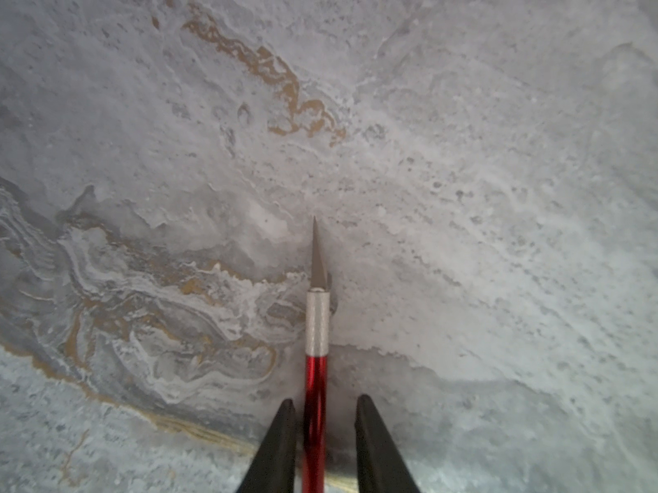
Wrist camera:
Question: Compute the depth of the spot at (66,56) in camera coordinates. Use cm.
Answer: Estimated at 10.3cm.

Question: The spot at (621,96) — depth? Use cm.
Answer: The camera is 9.6cm from the spot at (621,96).

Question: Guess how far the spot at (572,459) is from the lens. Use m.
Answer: 0.092m or so.

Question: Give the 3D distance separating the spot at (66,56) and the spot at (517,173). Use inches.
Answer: Somewhere around 6.6in.

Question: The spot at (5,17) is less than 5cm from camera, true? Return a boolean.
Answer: False

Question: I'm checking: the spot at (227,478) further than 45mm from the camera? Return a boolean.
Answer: True

